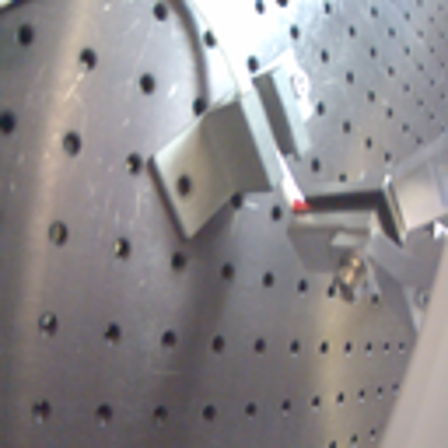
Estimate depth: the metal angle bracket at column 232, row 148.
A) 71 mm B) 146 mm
B
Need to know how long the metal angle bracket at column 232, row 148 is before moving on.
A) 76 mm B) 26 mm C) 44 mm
C
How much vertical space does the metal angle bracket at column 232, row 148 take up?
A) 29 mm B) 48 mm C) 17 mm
A
